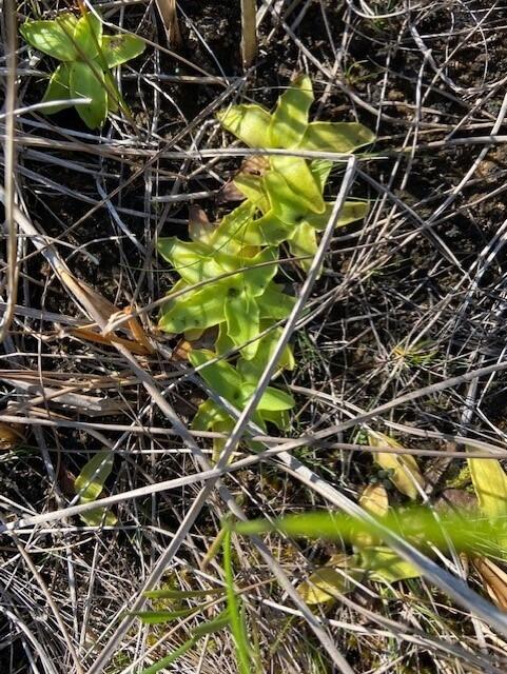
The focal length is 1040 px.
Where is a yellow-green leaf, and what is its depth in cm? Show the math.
Pixel: (291, 114)
Opposite edges: (279, 146), (306, 75)
Apparent size = √((306 - 279)² + (146 - 75)²) = 76 px
True size ≈ 2.6 cm
Distance = focal length · true size / apparent size = 1040 · 2.6 / 76 = 35.6 cm
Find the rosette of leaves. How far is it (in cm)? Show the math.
Pixel: (292, 174)
Opposite edges: (292, 83), (305, 266)
Apparent size = √((305 - 292)² + (266 - 83)²) = 183 px
True size ≈ 6.3 cm
Distance = focal length · true size / apparent size = 1040 · 6.3 / 183 = 35.8 cm
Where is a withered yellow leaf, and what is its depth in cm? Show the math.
Pixel: (397, 466)
Opposite edges: (372, 431), (418, 493)
Apparent size = √((418 - 372)² + (493 - 431)²) = 77 px
True size ≈ 2.7 cm
Distance = focal length · true size / apparent size = 1040 · 2.7 / 77 = 36.5 cm
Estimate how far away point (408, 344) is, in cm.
36.4
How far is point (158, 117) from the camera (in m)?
0.368
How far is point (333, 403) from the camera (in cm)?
36.5
